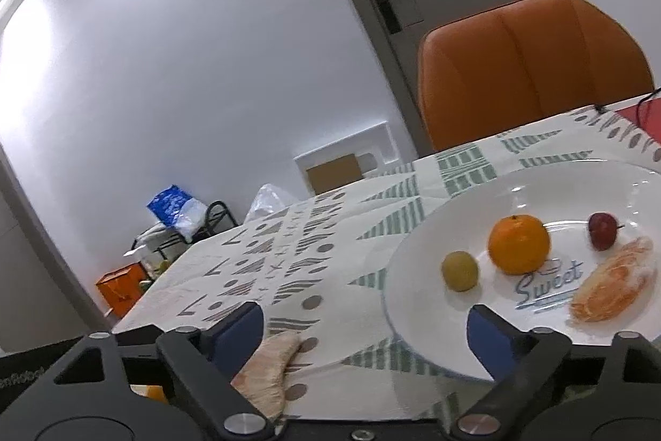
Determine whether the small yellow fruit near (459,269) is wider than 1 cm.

yes

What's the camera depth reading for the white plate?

~27.6 cm

